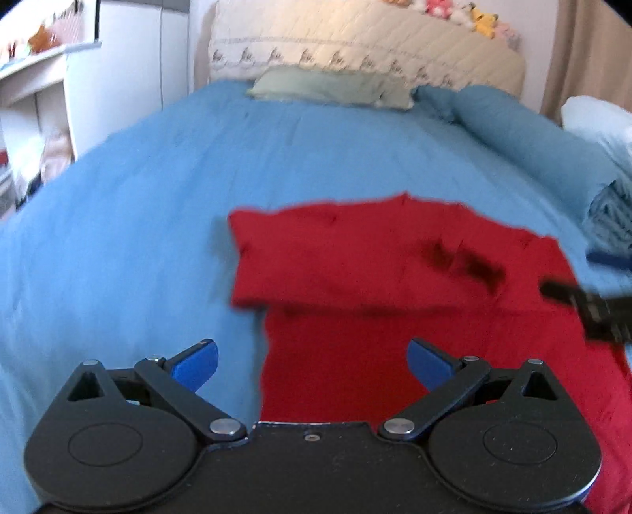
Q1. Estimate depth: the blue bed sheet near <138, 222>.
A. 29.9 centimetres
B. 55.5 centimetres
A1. A.

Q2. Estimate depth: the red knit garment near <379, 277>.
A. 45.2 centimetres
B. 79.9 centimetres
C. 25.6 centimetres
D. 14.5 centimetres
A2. C.

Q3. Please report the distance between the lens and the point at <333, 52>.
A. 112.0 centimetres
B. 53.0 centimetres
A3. A.

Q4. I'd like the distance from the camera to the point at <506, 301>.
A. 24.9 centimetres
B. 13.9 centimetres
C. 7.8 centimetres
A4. A.

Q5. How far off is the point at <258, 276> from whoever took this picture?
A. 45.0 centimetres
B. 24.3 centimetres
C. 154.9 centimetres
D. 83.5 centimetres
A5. B.

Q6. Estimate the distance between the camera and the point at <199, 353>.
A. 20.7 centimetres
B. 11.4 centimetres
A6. B.

